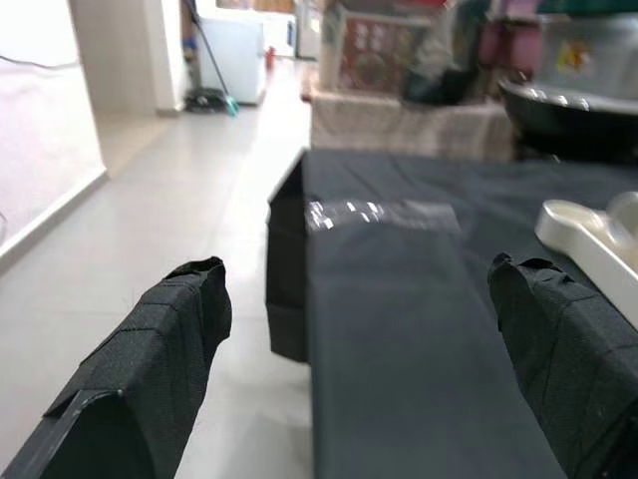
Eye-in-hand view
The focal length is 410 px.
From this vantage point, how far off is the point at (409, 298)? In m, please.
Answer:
0.325 m
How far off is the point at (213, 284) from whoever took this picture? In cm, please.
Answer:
9.4 cm
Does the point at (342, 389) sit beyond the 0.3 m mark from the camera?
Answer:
No
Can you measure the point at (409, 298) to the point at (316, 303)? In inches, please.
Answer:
3.0 in
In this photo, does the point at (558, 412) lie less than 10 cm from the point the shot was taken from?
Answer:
Yes
